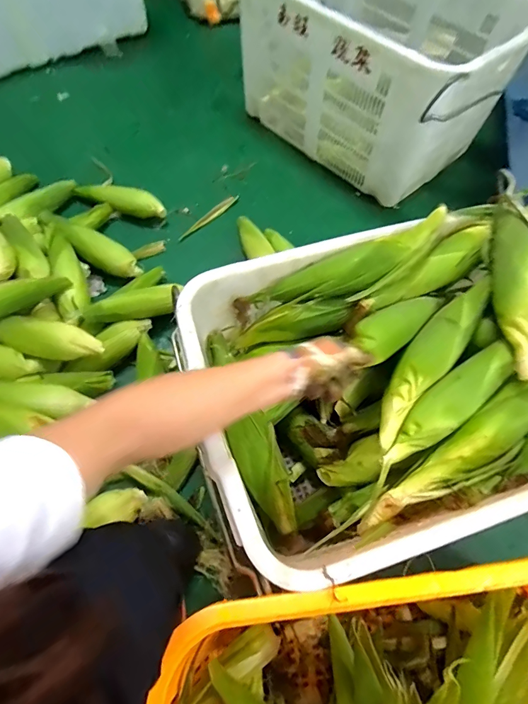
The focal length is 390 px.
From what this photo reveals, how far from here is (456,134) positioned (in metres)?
1.001

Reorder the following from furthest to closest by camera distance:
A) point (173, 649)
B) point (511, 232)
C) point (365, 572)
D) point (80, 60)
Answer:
point (80, 60) > point (511, 232) > point (365, 572) > point (173, 649)

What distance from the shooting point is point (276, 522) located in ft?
1.929

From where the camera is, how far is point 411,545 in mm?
411

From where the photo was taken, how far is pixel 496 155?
1047 millimetres

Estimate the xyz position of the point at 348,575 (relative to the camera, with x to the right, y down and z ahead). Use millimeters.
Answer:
(86, 227, 390)

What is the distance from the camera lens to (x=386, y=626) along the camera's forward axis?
1.943ft

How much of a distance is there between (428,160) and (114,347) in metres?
0.911

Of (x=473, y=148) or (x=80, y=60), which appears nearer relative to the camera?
(x=473, y=148)

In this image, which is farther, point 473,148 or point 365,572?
point 473,148

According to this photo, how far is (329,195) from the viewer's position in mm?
1111

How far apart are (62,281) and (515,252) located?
2.588 ft

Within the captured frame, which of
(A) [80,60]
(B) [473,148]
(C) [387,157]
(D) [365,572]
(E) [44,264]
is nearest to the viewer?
(D) [365,572]

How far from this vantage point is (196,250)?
101.1 centimetres

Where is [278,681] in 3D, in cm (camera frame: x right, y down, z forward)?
(2.3, 49.7, 57.9)

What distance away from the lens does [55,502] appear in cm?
23.3

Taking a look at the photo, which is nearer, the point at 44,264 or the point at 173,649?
the point at 173,649

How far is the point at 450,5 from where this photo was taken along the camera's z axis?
108.8cm

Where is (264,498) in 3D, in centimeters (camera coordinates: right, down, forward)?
(0.2, 21.7, 57.1)

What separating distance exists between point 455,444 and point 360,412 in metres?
0.142

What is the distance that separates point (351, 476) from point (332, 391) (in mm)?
189

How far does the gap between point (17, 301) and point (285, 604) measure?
0.665m

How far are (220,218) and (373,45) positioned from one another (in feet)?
1.635
